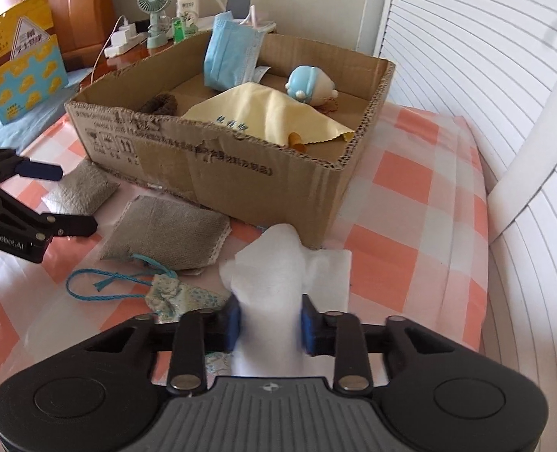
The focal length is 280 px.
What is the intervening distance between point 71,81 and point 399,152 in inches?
33.64

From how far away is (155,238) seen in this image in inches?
7.32

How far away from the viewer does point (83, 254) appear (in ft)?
0.61

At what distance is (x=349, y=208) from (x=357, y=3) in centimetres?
85.3

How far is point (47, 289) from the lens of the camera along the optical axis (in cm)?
16.4

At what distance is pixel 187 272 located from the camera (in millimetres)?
180

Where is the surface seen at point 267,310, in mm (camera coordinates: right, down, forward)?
(-5, 38, 126)

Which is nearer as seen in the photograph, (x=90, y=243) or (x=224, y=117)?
(x=90, y=243)

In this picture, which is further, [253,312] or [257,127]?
[257,127]

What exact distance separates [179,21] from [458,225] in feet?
2.57

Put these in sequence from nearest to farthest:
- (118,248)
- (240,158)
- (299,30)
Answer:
1. (240,158)
2. (118,248)
3. (299,30)

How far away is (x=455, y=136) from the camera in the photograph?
0.31 metres

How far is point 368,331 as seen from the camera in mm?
85

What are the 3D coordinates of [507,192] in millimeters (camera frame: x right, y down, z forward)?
(246, -38, 231)

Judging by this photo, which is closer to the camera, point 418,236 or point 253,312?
point 253,312

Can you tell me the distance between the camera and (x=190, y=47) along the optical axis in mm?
308

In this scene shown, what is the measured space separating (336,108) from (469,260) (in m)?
0.21

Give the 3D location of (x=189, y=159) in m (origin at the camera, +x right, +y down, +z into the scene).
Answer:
(-0.058, -0.044, 0.176)

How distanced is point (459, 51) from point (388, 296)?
1.487ft

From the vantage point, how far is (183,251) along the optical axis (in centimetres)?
18.4

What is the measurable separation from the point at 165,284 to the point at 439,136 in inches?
13.44

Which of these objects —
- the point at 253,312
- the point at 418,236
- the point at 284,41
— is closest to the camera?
the point at 253,312

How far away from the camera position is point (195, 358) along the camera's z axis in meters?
0.06
